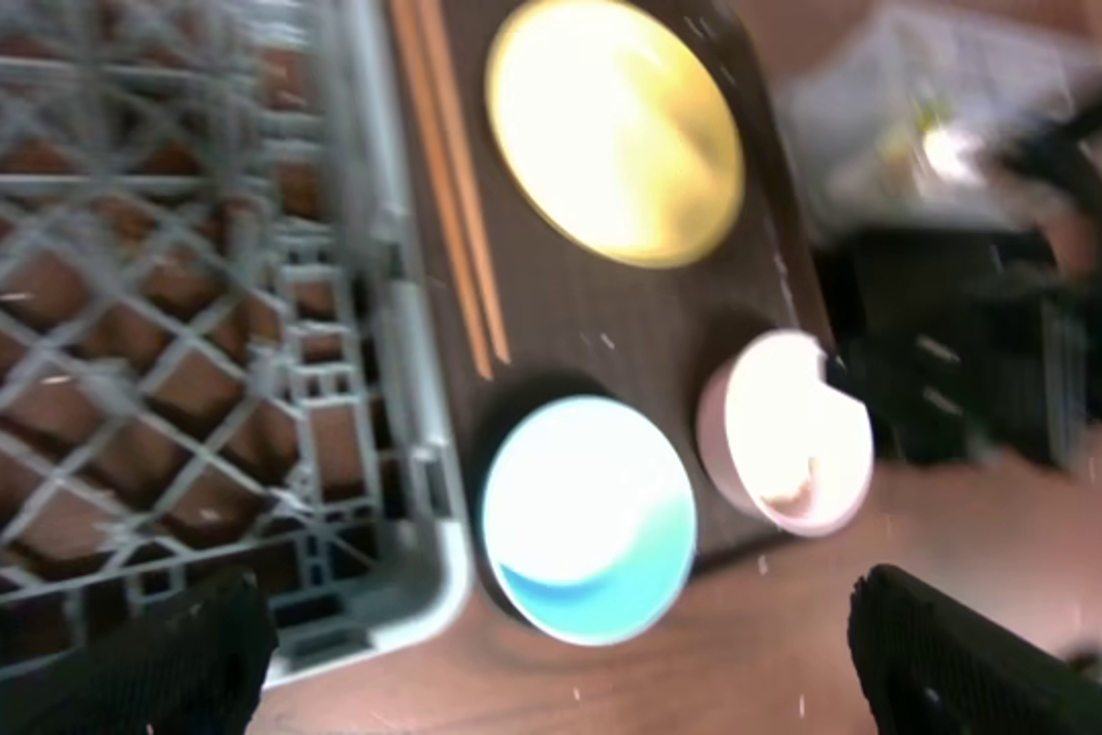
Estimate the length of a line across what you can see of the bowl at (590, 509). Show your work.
True size ≈ 12.2 cm
Opposite edges: (588, 397), (588, 644)
Size in the image = 644 - 397 = 247 px
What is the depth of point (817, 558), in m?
0.455
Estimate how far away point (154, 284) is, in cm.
30.6
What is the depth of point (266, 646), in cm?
9.6
